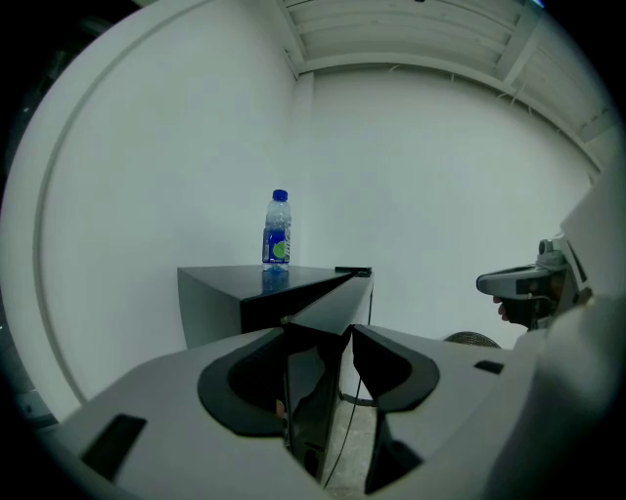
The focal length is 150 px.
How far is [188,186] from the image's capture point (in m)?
0.33

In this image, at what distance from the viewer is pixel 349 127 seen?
0.78 meters

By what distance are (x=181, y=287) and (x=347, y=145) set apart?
1.04 meters

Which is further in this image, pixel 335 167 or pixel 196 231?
pixel 335 167

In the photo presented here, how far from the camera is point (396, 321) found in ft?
2.32

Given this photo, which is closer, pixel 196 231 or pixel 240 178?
pixel 196 231

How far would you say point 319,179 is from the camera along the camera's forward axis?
0.84 m

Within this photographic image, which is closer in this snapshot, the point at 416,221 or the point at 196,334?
the point at 196,334

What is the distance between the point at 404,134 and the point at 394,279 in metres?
0.89

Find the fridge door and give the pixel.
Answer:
(318, 391)

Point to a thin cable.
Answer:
(347,433)

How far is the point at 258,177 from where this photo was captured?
2.031 feet

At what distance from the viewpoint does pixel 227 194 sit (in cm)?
46.8

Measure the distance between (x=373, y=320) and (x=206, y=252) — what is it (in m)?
0.84

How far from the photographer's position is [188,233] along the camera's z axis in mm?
344

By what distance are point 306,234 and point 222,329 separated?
73.8 cm

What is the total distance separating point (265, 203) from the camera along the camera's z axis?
68.6 centimetres

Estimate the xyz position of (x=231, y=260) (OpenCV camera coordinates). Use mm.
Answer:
(-305, 33, 501)

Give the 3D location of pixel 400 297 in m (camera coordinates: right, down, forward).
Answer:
(0.461, 0.247, 0.706)
